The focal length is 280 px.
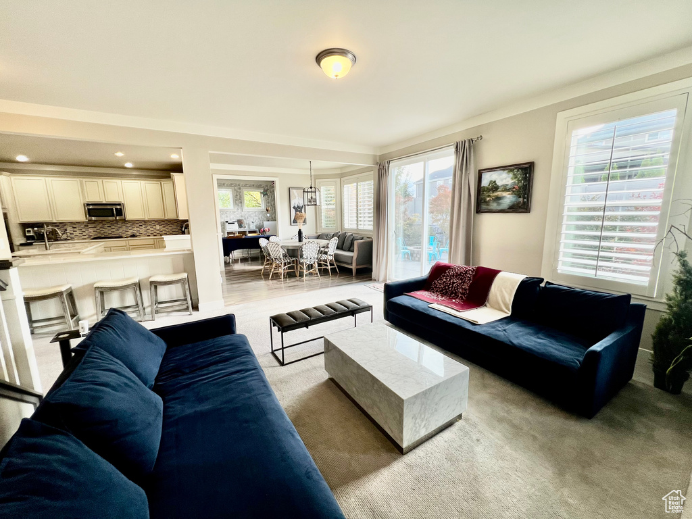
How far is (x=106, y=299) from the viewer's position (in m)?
3.82

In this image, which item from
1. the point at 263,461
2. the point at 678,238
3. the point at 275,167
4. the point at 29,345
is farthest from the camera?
the point at 275,167

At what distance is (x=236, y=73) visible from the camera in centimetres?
250

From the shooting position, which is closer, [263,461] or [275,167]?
[263,461]

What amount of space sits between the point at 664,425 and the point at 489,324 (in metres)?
1.18

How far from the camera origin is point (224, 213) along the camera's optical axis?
356 inches

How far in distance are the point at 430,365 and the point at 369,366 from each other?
431 millimetres

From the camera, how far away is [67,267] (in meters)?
3.58

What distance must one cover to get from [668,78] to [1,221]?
606cm

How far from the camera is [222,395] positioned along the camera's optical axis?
5.07 feet

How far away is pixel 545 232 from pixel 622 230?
25.1 inches

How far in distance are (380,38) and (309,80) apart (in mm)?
853

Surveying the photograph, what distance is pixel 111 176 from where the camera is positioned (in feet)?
20.0

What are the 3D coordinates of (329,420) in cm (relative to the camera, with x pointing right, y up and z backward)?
(-12, -113, -198)

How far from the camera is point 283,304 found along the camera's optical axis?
174 inches

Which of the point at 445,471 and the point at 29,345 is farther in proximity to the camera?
the point at 29,345

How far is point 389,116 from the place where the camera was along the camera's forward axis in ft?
12.2

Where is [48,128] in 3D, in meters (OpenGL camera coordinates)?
(-3.32, 1.46, -3.14)

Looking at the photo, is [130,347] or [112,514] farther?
[130,347]

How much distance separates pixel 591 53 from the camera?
230cm

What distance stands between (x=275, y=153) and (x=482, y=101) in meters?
3.01

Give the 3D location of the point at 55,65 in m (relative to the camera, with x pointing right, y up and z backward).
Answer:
(-2.36, 1.57, -2.28)

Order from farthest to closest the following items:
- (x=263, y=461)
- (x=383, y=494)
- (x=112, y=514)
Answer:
1. (x=383, y=494)
2. (x=263, y=461)
3. (x=112, y=514)
